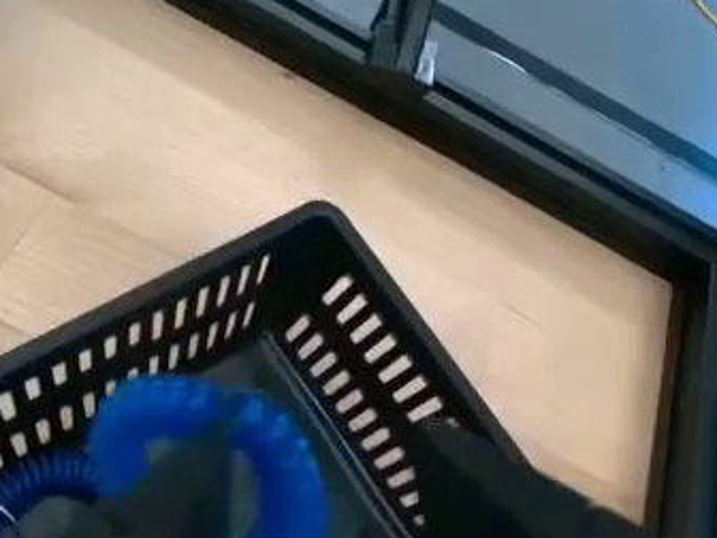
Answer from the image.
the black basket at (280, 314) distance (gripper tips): 11.1 cm
